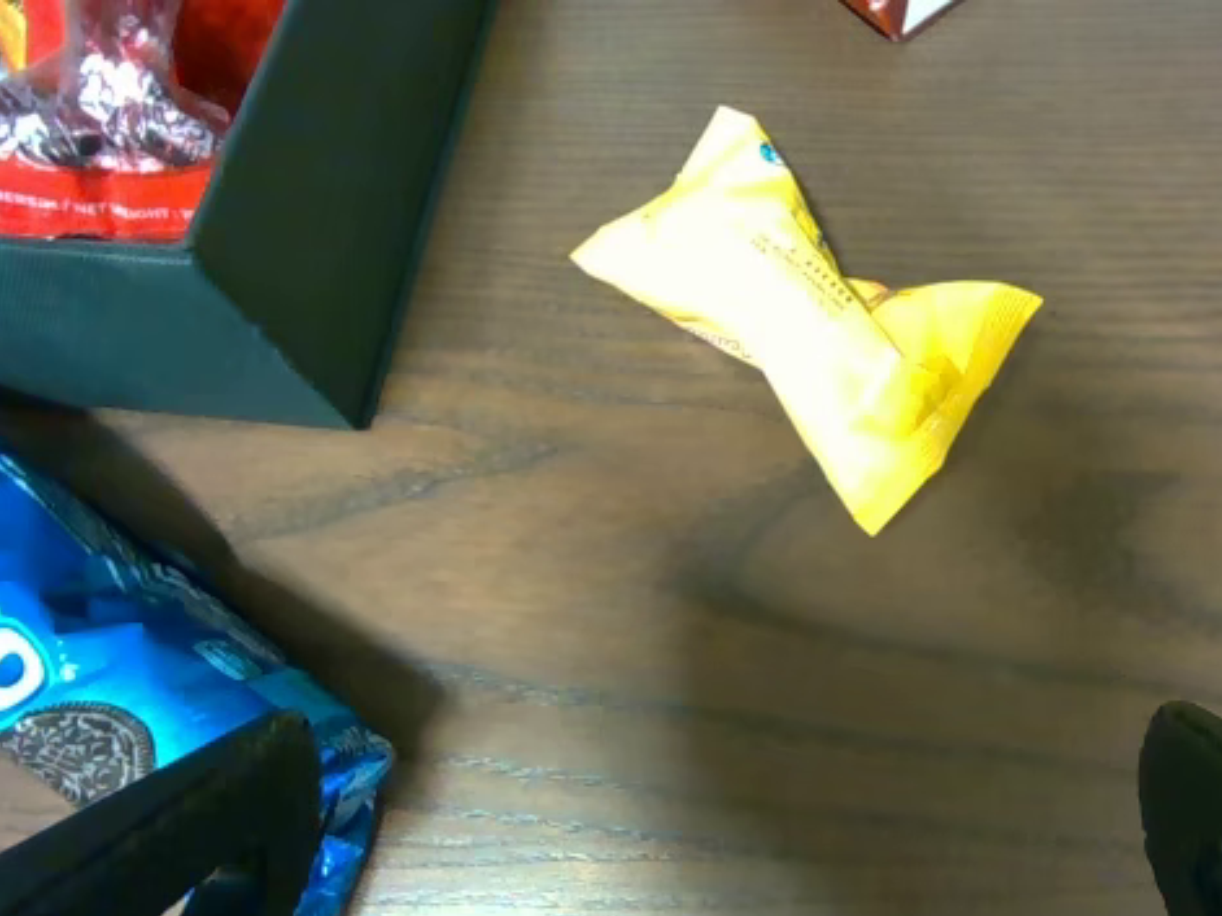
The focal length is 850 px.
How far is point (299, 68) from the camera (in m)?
0.18
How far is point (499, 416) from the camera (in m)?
0.23
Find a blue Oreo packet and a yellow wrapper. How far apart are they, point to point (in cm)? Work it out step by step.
Blue Oreo packet: at (68, 647), depth ≈ 16.5 cm
Yellow wrapper: at (875, 359), depth ≈ 18.6 cm
Offset across the image ≈ 17.4 cm
Depth offset = 18.6 - 16.5 = 2.1 cm
Distance = √(offset across the image² + depth offset²) = √(17.4² + 2.1²) = 17.5 cm
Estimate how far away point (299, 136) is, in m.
0.19
